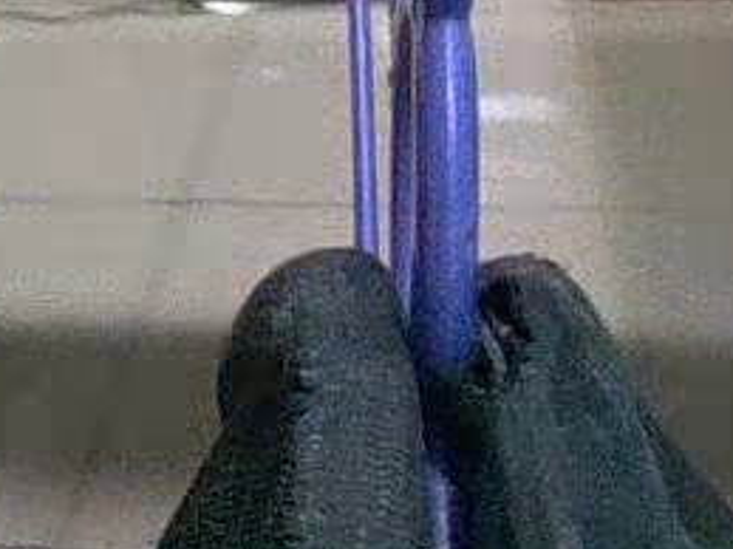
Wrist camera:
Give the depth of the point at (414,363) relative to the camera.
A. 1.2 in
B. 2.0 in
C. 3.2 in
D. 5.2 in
C

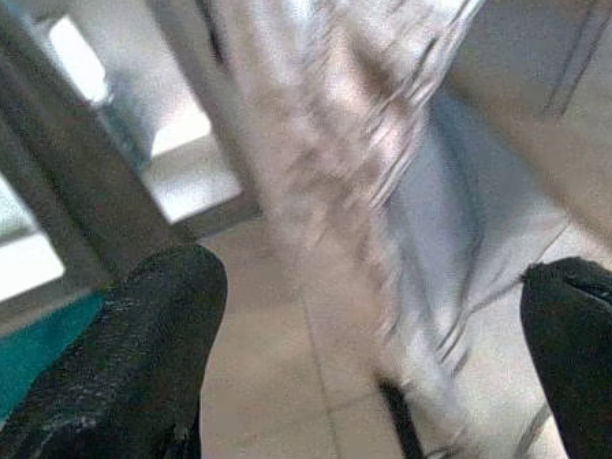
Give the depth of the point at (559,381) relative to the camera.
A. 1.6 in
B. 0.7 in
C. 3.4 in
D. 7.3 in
C

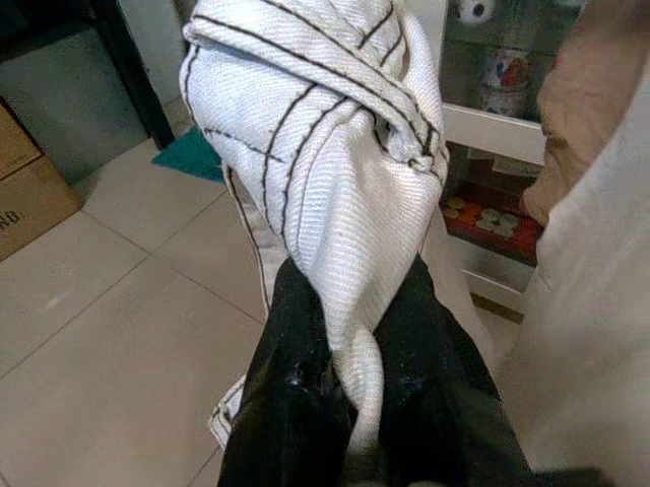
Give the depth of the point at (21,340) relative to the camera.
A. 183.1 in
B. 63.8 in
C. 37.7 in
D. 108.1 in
C

